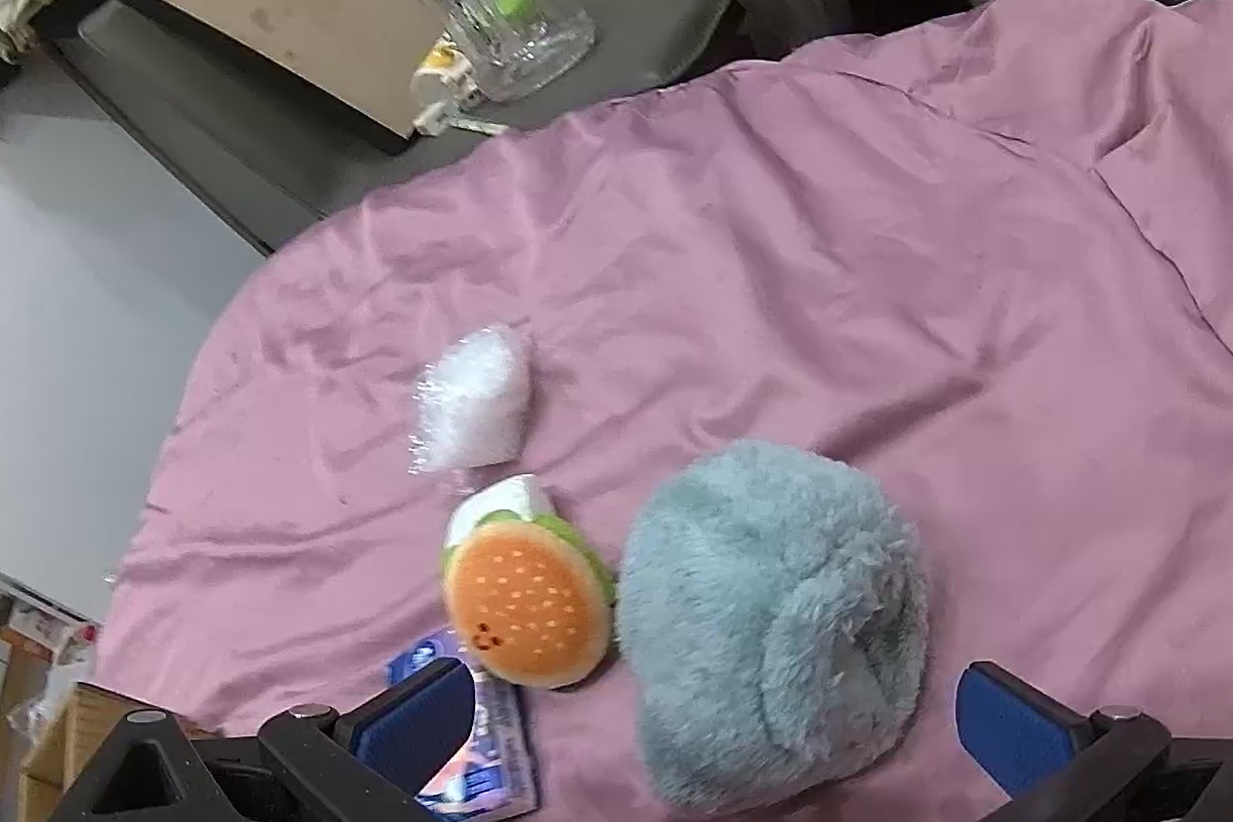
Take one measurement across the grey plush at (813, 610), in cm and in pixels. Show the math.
True span ≈ 8.1 cm
Edge pixels: (622, 648), (927, 588)
Apparent span = √((927 - 622)² + (648 - 588)²) = 311 px
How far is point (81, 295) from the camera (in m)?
1.090
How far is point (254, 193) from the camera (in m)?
1.313
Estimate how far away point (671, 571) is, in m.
0.174
